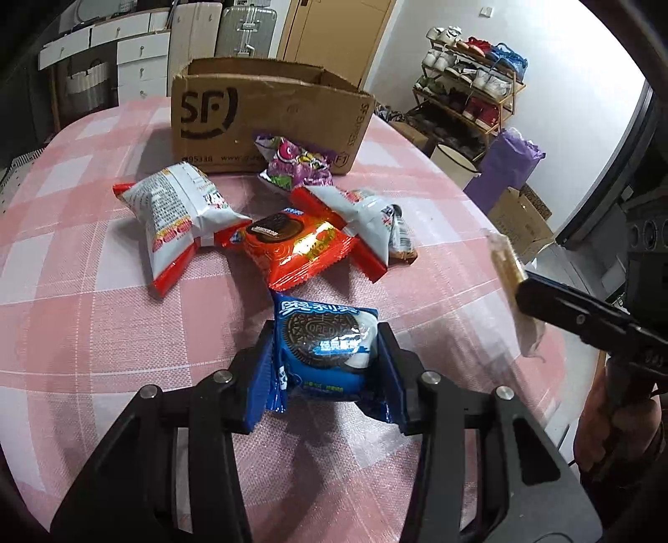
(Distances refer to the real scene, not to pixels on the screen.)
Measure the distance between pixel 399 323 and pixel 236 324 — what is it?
140 mm

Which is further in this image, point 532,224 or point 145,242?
point 532,224

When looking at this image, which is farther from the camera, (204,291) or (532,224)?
(532,224)

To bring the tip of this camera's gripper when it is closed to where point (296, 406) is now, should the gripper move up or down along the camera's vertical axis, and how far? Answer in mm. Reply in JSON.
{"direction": "down", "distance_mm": 62}

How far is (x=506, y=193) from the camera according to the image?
1.418 m

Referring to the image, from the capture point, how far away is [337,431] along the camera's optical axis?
153 millimetres

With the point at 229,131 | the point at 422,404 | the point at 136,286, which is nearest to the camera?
the point at 422,404

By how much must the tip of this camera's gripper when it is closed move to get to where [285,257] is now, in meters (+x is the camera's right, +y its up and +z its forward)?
(-0.027, 0.040, 0.036)

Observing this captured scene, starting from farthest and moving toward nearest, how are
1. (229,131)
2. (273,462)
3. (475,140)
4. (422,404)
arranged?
1. (475,140)
2. (229,131)
3. (273,462)
4. (422,404)

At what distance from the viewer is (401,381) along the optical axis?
7.5cm

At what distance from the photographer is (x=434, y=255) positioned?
0.979ft

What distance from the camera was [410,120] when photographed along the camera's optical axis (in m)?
2.094

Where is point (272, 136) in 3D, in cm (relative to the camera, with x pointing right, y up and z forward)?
(-6.4, 14.7, 26.2)

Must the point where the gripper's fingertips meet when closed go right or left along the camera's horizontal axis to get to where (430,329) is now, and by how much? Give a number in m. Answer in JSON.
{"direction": "right", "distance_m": 0.098}

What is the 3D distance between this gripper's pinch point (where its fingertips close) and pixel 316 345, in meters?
0.028

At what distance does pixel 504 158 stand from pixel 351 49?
2224mm

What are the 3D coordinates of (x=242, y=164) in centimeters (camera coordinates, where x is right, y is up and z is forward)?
(-10.5, 12.4, 28.6)

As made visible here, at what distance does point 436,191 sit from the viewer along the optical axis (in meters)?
0.415

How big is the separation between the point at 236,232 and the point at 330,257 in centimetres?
8.2

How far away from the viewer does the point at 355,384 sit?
0.097 m

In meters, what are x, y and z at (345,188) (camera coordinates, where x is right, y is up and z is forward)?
(0.024, 0.103, 0.333)

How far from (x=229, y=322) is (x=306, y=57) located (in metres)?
3.120

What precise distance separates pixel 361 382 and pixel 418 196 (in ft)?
1.147

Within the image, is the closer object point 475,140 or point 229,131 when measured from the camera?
point 229,131

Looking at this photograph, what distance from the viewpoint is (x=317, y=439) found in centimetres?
14.6

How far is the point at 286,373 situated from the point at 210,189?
0.166 m

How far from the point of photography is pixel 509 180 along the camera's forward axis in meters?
1.451
